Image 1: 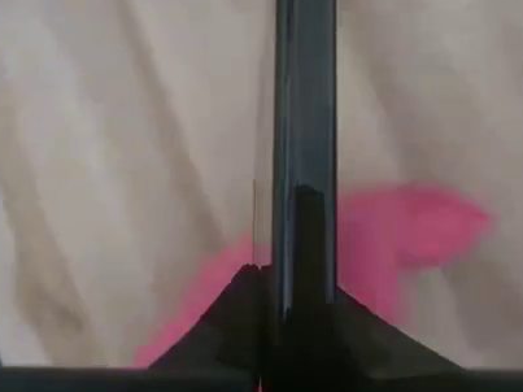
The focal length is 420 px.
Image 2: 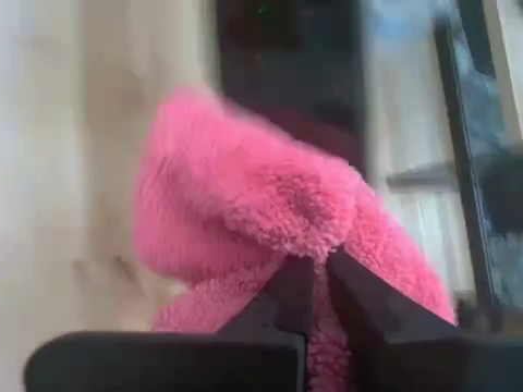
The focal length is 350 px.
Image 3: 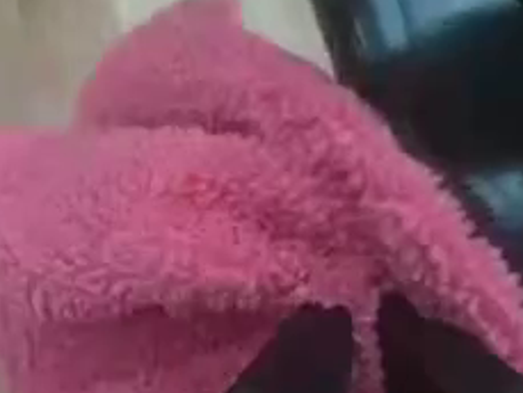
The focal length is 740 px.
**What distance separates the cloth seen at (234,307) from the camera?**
9.8 centimetres

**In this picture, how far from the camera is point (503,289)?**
9.4 centimetres

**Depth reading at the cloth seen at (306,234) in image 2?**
8.8 centimetres

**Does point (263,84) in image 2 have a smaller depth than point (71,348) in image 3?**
no

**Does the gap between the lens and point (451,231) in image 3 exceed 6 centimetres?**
yes

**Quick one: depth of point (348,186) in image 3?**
9.9 centimetres

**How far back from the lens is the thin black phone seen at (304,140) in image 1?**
6.8 centimetres

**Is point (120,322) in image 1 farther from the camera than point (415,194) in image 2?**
no

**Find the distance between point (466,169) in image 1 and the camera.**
19.4 centimetres

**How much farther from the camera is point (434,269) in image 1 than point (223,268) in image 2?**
10.5 centimetres

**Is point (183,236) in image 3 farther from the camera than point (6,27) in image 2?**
no

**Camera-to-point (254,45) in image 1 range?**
20.1 centimetres

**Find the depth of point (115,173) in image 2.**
23.5 centimetres

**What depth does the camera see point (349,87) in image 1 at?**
19.8 centimetres

